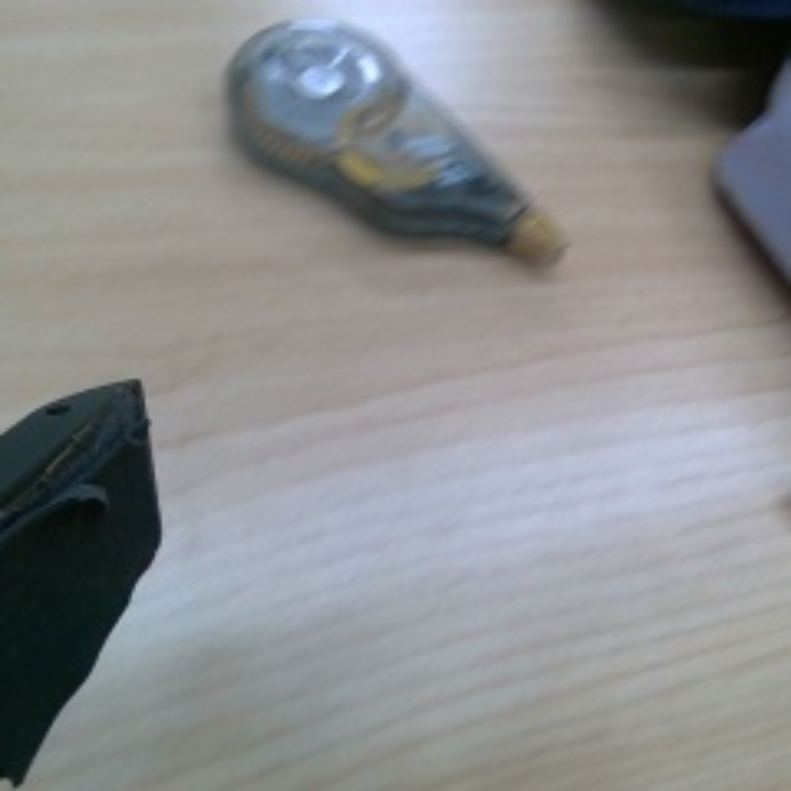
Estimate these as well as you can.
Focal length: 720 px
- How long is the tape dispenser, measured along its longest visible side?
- I'd put the tape dispenser at 10.0 centimeters.
